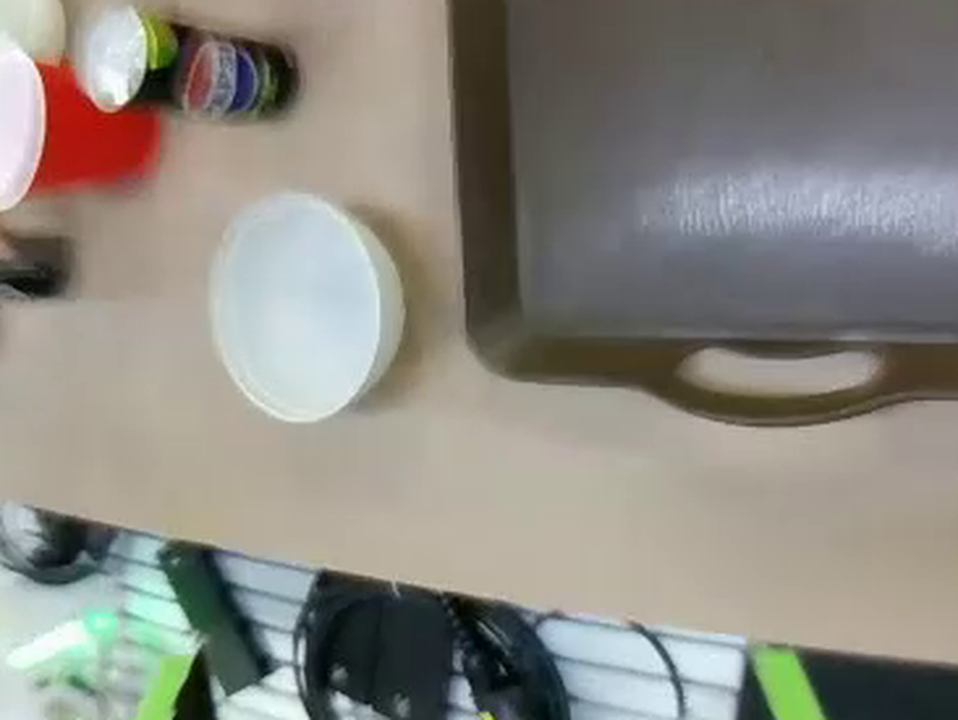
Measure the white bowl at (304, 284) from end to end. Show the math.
Physical span ≈ 11.6 cm
Edges: (306, 195), (306, 422)
Span in the image = 422 - 195 = 227 px
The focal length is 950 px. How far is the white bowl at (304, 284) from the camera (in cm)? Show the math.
Distance from the camera = focal length * physical span / span in the image = 950 * 11.6 / 227 = 48.5 cm
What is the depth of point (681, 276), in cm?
40.3
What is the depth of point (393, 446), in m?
0.503
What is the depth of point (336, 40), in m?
0.490
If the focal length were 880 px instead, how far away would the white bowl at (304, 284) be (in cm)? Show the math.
Distance from the camera = focal length * physical span / span in the image = 880 * 11.6 / 227 = 45.0 cm
